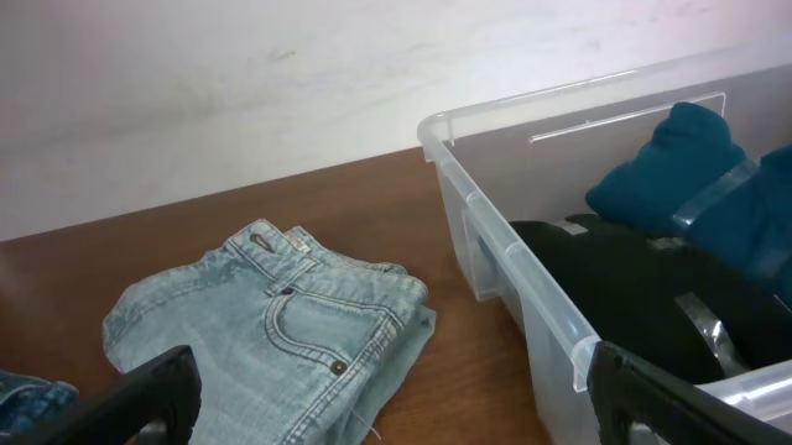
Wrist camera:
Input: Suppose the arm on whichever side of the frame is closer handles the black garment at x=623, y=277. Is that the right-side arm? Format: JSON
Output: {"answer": "yes"}
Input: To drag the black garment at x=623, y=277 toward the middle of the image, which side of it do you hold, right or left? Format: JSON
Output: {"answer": "left"}
